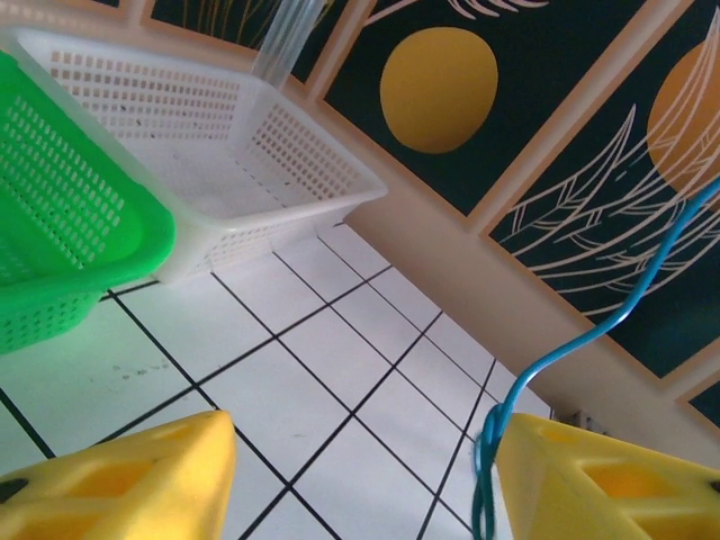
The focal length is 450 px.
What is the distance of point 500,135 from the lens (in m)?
0.629

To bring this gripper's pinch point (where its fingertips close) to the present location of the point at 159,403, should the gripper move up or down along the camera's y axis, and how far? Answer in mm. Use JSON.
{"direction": "down", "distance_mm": 56}

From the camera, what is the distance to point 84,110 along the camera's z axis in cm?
32.2

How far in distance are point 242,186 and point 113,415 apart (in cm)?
36.4

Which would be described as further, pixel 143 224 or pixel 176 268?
pixel 176 268

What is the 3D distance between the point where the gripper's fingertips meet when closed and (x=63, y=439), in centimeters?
24.5

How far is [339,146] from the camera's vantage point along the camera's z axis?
0.599 metres

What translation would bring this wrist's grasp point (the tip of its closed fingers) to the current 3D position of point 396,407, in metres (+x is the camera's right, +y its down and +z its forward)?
(0.037, 0.099, 0.344)

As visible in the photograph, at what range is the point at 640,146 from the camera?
1.827 ft

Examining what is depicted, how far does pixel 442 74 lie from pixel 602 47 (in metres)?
0.205

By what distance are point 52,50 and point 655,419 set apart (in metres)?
0.829

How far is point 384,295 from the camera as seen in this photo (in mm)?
589

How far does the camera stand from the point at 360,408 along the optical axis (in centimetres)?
40.9

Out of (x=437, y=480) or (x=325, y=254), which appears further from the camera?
(x=325, y=254)

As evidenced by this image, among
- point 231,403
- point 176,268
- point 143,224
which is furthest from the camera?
point 176,268

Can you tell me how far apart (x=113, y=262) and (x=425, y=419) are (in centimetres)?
32.7

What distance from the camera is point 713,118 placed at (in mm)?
519

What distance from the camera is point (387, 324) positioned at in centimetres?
54.1

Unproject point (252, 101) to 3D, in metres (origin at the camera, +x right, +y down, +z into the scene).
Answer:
(-0.148, -0.239, 0.621)

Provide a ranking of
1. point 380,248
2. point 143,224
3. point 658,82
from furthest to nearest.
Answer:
point 380,248, point 658,82, point 143,224

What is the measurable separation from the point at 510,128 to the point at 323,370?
43.3 centimetres

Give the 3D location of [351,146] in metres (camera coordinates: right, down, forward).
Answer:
(-0.010, -0.206, 0.730)

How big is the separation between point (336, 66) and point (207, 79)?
0.244 metres

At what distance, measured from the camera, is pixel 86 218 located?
1.049 ft

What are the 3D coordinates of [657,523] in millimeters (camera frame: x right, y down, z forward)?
(40, 33, 58)

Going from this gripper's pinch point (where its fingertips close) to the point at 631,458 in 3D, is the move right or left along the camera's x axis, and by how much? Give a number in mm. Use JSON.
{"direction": "right", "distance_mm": 43}
